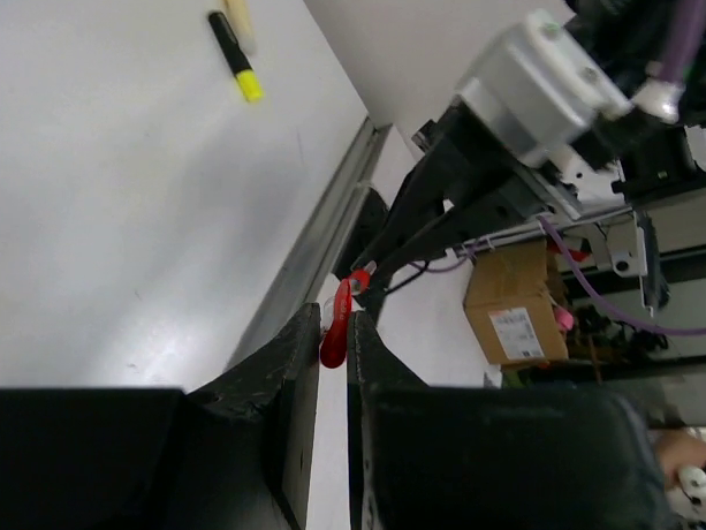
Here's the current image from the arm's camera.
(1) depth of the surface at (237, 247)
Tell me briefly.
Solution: The distance between the lens and the surface at (237, 247) is 47.7 centimetres.
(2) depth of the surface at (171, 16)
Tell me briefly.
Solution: The distance between the lens and the surface at (171, 16) is 46.9 centimetres.
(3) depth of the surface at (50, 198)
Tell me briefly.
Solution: The distance between the lens and the surface at (50, 198) is 33.4 centimetres.
